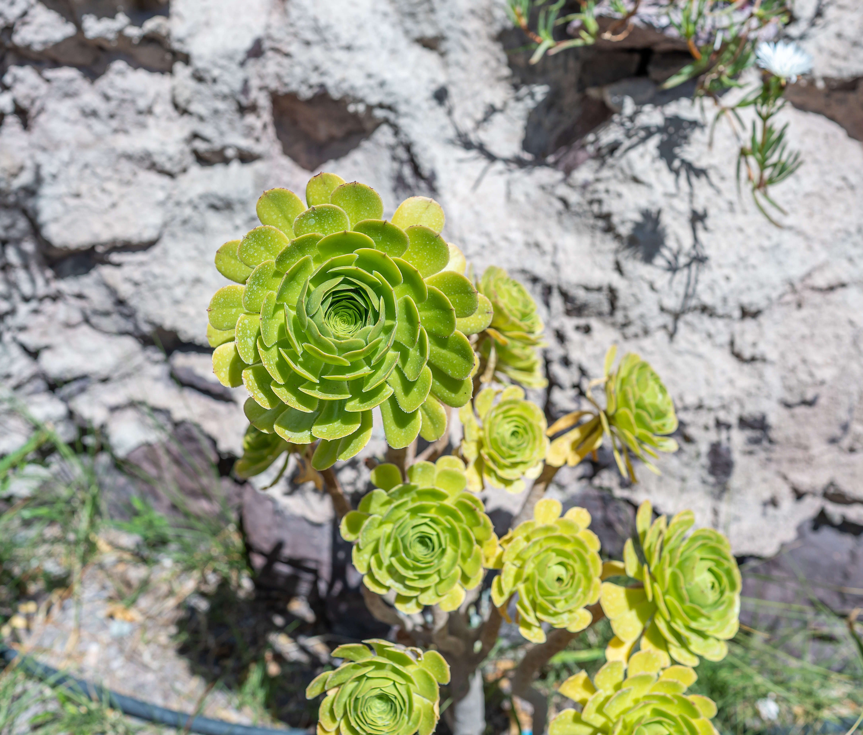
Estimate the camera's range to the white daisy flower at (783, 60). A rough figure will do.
About 28 inches

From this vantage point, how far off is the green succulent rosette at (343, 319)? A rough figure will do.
About 20 inches

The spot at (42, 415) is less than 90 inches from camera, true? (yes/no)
Yes

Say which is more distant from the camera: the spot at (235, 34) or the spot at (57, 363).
The spot at (57, 363)

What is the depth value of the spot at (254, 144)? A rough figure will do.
About 35 inches

